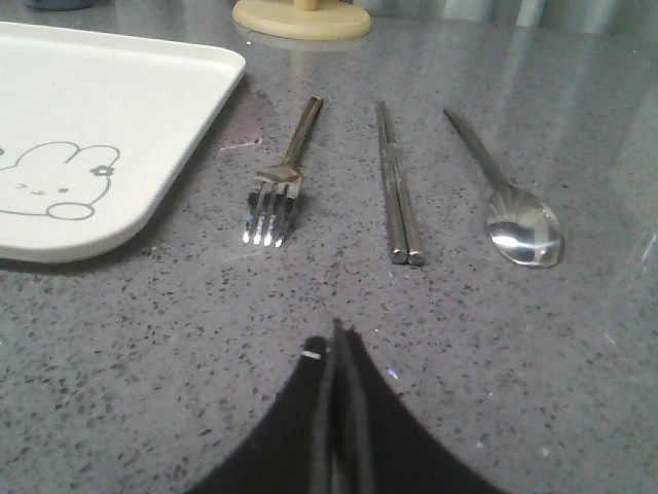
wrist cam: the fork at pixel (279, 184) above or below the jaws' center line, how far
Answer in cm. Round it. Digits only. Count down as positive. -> -1
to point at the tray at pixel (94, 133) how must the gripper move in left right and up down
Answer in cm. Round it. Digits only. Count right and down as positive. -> [-14, -2]
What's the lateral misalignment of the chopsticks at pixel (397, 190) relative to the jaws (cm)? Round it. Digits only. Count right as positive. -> 3
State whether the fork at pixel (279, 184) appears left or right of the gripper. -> left
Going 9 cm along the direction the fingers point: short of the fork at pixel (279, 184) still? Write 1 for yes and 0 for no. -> 1
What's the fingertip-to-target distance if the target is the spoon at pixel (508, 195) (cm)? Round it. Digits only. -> 18
